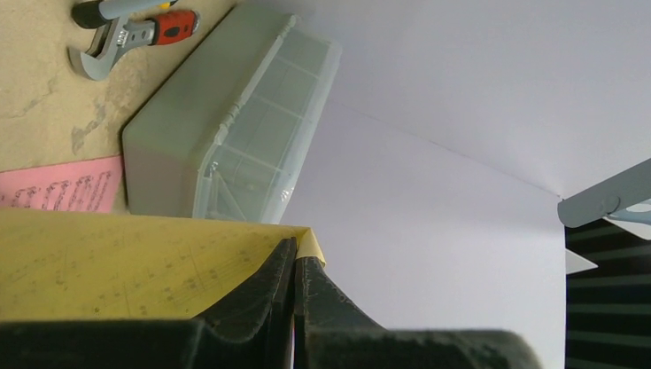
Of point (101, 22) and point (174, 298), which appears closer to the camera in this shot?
point (174, 298)

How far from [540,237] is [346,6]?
70.4 cm

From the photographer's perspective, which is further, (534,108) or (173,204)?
(534,108)

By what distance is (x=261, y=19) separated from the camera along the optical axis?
65.6 centimetres

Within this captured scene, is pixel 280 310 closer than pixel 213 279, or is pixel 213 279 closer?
pixel 280 310

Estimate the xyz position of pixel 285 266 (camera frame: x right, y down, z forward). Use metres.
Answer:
(-0.012, 0.024, 0.111)

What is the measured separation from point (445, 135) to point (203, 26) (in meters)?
0.610

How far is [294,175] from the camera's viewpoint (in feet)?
1.623

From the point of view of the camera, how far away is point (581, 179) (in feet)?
3.093

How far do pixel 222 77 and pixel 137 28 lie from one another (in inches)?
6.42

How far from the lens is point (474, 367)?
3.1 centimetres

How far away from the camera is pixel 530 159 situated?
926mm

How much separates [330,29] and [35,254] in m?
0.679

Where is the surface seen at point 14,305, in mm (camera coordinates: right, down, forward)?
(-148, 57, 176)

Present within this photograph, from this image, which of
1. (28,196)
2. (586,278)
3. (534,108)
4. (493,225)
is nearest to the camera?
(28,196)

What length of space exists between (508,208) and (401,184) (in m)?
0.282

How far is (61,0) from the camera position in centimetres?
27.4

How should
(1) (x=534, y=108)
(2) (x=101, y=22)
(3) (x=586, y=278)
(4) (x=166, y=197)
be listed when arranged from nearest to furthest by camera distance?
(2) (x=101, y=22), (4) (x=166, y=197), (1) (x=534, y=108), (3) (x=586, y=278)

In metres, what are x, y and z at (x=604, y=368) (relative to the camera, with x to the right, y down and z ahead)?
(1.243, 0.819, 1.721)

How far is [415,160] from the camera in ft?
3.074

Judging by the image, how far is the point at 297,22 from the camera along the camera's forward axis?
2.263 feet

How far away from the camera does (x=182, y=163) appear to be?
1.436 ft

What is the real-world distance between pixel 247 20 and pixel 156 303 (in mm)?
589
